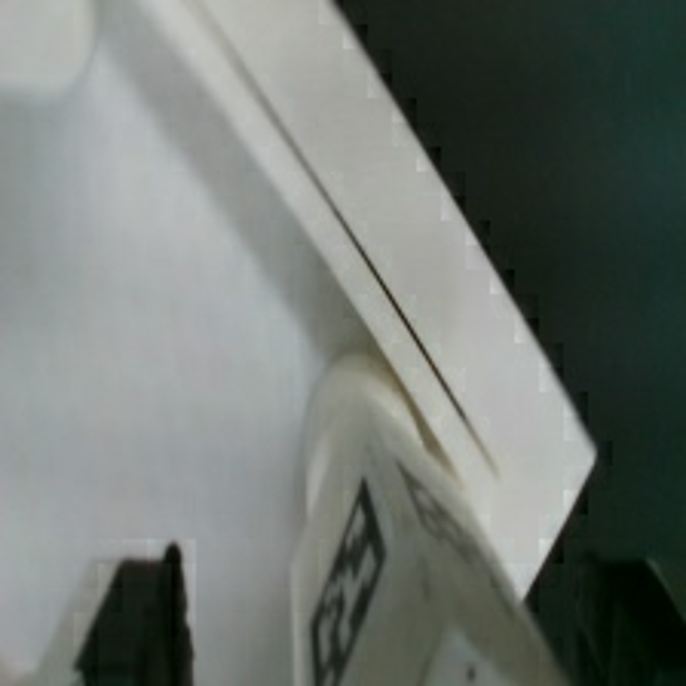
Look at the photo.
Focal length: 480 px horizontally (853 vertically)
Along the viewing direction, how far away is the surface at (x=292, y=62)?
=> Measured from the camera, the surface at (x=292, y=62) is 0.113 meters away.
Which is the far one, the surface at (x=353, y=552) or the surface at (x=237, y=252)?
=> Given the surface at (x=353, y=552) and the surface at (x=237, y=252), the farther one from the lens is the surface at (x=237, y=252).
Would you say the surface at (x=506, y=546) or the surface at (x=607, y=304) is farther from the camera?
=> From the camera's viewpoint, the farther of the surface at (x=506, y=546) and the surface at (x=607, y=304) is the surface at (x=607, y=304).
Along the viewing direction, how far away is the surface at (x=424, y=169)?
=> The depth at the surface at (x=424, y=169) is 0.119 meters.
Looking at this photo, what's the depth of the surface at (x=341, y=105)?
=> From where the picture was taken, the surface at (x=341, y=105) is about 0.115 meters away.
